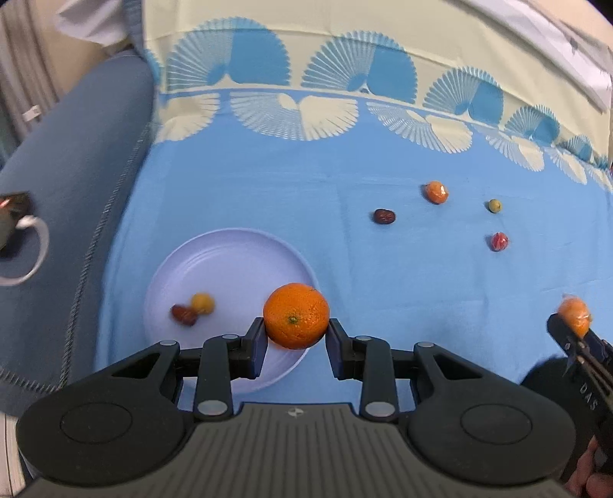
pixel (185, 79) z-depth: 19.1 in
pixel (299, 370) depth value: 11.5 in
extra camera distance the small green fruit at (495, 206) compared to the pale plate at (238, 249): 3.1 in
nearer item, pixel (301, 220) vs the dark date at (184, 315): The dark date at (184, 315)
pixel (350, 52) rearward offset from the small yellow fruit at (202, 303): 7.6 in
